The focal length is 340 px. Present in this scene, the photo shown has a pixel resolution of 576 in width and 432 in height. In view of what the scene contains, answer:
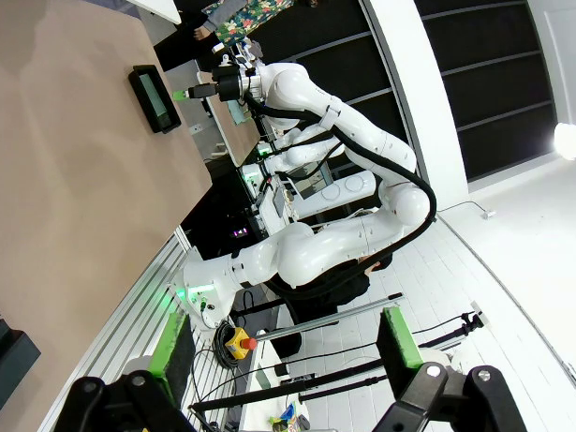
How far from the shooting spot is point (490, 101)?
170.35 inches

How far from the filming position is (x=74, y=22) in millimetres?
520

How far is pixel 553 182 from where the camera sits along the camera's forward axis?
3.91 meters

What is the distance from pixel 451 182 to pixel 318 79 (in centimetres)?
239.3

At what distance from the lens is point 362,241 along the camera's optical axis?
31.32 inches

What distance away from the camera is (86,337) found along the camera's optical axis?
14.55 inches

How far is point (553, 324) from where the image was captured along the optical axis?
2.14 metres

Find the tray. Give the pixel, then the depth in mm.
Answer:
(154, 96), 798 mm

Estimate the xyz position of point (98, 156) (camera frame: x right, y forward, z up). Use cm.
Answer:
(-33.3, 52.8, 10.5)

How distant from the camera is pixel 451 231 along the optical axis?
4068 mm

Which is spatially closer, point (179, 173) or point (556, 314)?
point (179, 173)

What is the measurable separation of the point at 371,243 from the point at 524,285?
9.563 ft

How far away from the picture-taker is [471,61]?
4.12 metres

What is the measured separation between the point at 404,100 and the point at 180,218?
423.1 cm

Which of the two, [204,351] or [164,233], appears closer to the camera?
[164,233]

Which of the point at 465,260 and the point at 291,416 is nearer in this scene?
the point at 291,416

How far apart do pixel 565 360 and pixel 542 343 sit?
0.921 ft

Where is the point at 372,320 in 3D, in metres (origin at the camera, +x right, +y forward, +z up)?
(0.879, 3.346, -1.080)
